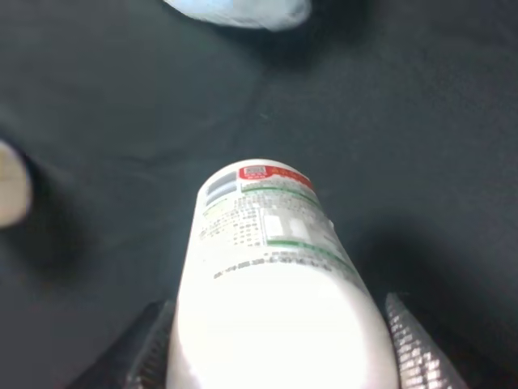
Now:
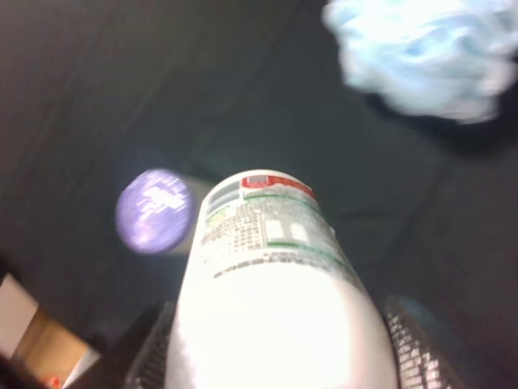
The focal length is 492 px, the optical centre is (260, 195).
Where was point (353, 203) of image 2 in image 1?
[162, 149]
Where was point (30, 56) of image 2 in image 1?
out of view
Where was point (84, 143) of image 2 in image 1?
out of view
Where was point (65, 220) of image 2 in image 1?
out of view
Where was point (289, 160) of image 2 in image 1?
[76, 98]
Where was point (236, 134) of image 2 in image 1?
[2, 67]
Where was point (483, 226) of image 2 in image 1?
[311, 163]
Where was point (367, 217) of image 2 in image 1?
[181, 165]
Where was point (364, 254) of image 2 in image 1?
[183, 210]
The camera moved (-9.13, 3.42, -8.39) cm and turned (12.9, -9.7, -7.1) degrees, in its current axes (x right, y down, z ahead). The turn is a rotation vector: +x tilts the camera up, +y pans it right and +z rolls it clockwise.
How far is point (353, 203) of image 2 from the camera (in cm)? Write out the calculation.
In image 1: (162, 149)
Lens distortion: small
With the camera's turn undone = (162, 149) rotated by (-12.9, 9.7, 7.1) degrees = (246, 254)
Parallax in x = 246 - 353 = -107 px
Pixels from centre = 246 - 260 = -14 px
Depth = (focal length × move right - pixels from centre × move ahead) / parallax = (492 × (-9.13) - (-14) × (-8.39)) / (-107) = (-4491.96 - 117.46) / (-107) = -4609.42 / (-107) = 43.1 cm
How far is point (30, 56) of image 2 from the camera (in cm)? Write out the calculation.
In image 1: out of view, so can't triangulate
Depth by eye ≈ 59.6 cm
